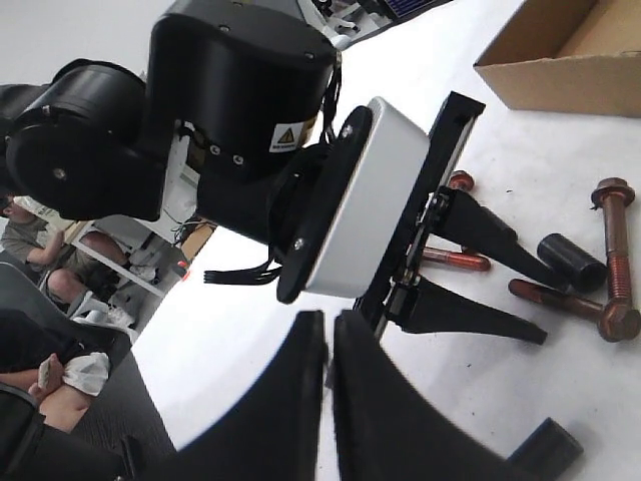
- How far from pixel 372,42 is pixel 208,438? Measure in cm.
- 77.8 cm
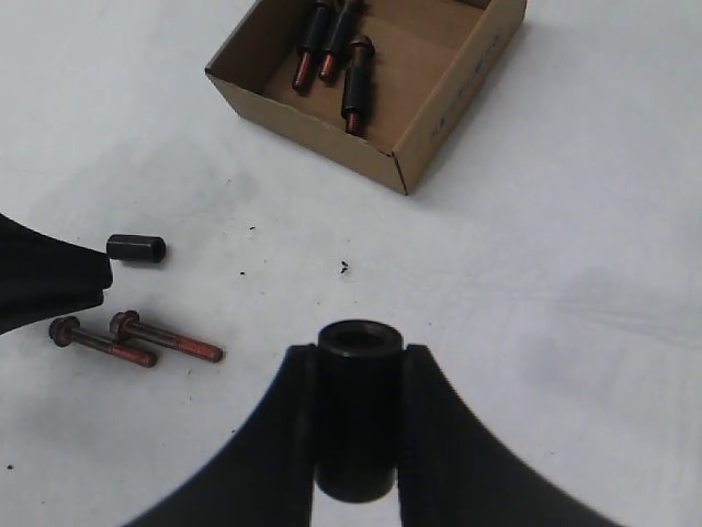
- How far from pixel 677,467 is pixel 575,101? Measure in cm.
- 21.5 cm
